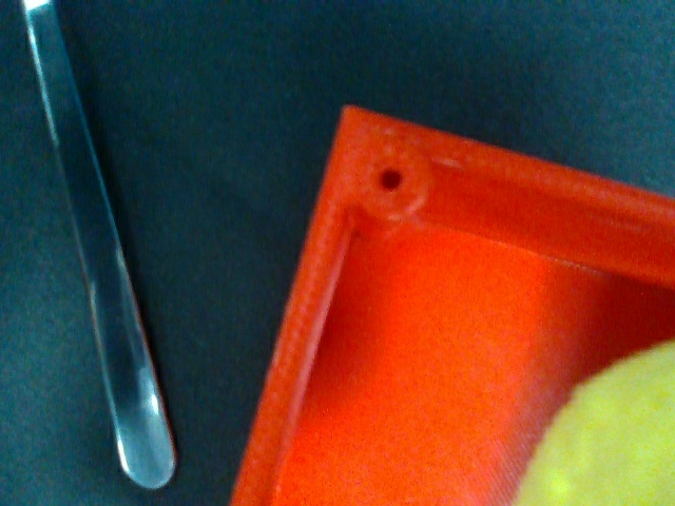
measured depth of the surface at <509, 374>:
15.0 cm
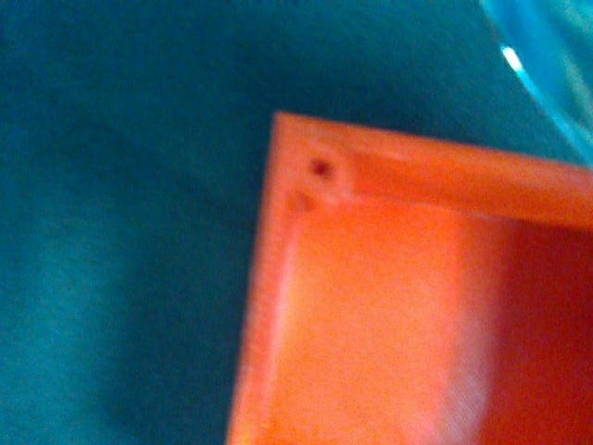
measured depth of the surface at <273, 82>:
16.2 cm
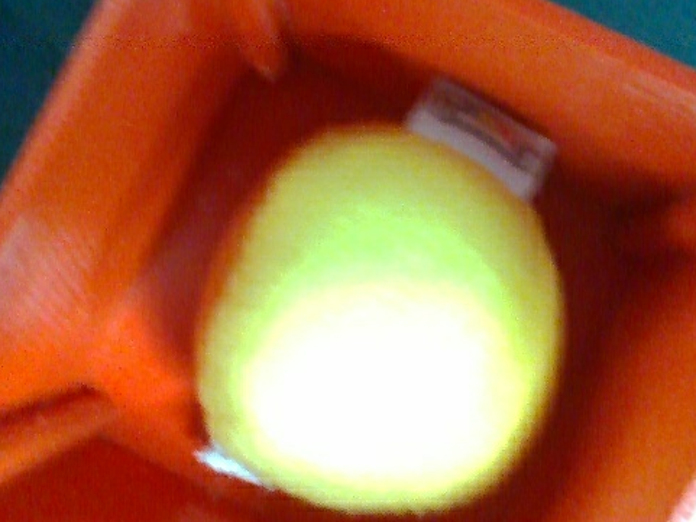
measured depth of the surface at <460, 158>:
14.5 cm
